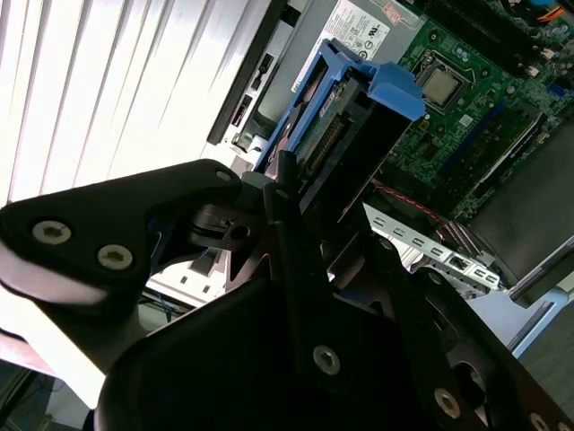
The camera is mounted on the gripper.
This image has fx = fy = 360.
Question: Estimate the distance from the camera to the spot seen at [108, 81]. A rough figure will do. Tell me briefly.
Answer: Roughly 43 cm.

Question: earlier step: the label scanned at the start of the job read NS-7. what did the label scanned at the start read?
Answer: NS-7

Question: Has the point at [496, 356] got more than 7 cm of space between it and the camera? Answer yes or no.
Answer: yes

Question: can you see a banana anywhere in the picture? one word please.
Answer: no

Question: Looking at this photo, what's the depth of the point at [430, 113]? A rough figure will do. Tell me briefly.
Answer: 42 cm or so.

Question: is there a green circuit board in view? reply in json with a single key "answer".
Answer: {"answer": "yes"}

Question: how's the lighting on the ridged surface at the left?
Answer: very bright, nearly washed out

